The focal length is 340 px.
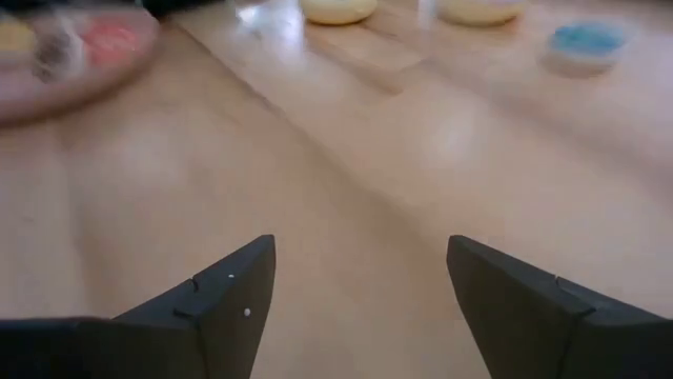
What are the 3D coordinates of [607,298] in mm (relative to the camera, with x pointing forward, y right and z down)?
(67, 54, 21)

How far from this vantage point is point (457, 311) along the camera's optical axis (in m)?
0.13

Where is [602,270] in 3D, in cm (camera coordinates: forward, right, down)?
(14.1, 11.1, 3.3)

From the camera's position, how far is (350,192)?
0.606 ft

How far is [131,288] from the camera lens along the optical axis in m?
0.15

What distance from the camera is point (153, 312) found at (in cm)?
6.0

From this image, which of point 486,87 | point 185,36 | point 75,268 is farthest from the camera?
point 185,36

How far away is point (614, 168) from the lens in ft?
0.59

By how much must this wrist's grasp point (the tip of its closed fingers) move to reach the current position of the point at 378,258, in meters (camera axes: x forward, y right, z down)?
(0.045, 0.009, 0.012)

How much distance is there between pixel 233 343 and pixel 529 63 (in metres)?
0.29

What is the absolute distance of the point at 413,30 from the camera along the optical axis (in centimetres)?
33.2

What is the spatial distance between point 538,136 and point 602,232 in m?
0.07

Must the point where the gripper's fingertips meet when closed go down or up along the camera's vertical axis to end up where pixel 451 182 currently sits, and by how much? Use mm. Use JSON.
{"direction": "up", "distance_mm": 23}

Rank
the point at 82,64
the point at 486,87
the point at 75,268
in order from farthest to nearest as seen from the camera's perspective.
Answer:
the point at 82,64, the point at 486,87, the point at 75,268

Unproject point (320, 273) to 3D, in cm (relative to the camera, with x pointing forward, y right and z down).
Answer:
(15.1, -0.7, 3.6)

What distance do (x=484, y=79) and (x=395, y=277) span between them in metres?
0.19

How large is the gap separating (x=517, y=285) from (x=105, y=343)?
75 millimetres

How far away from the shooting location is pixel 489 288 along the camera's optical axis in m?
0.09

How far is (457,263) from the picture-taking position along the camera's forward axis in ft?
0.33

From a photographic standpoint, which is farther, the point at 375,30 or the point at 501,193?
the point at 375,30

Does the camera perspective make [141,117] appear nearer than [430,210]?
No

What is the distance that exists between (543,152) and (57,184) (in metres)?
0.29

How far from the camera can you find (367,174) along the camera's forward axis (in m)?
0.19

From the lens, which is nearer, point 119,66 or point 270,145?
point 270,145

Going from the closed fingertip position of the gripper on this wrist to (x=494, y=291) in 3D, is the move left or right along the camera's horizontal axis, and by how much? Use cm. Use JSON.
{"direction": "right", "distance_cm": 2.8}

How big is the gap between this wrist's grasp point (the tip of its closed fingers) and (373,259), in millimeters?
47

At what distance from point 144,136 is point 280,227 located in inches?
5.46
